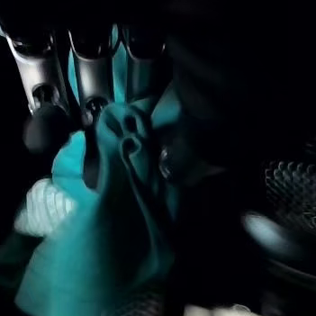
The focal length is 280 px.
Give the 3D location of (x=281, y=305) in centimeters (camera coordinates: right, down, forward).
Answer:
(2.7, 3.3, 6.6)

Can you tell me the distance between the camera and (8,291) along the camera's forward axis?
7.8 centimetres

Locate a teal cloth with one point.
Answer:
[96,243]

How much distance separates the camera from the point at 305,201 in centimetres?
6.5

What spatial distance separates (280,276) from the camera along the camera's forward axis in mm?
68

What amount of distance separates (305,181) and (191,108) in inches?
1.17

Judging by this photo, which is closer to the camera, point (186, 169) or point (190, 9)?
point (190, 9)

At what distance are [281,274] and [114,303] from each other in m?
0.042

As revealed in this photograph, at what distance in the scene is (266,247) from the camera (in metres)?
0.070

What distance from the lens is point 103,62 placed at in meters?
0.132

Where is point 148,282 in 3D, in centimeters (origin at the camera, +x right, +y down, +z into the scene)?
(-0.3, 3.4, 7.7)

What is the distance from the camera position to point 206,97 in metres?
0.067

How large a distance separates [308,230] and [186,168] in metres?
0.031

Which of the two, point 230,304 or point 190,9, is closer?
point 190,9

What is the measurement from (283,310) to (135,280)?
0.035 m

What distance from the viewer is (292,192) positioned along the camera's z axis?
6.7 centimetres

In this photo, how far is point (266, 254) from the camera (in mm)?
70
